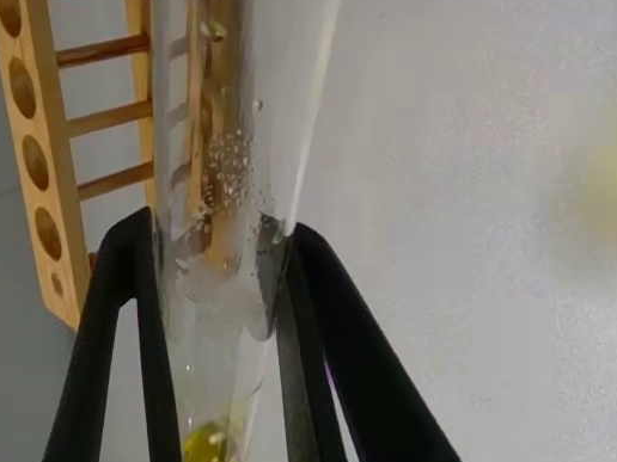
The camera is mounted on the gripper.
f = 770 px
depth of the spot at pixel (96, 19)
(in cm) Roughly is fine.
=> Its depth is about 40 centimetres.
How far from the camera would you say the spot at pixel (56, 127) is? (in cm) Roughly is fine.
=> That's 27 centimetres.
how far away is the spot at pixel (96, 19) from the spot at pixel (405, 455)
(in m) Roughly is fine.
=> That's roughly 0.36 metres.
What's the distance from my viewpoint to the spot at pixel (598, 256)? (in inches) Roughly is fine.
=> Depth: 9 inches.
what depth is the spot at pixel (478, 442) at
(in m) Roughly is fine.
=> I'd say 0.28 metres.
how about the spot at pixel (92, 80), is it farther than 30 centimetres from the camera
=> yep
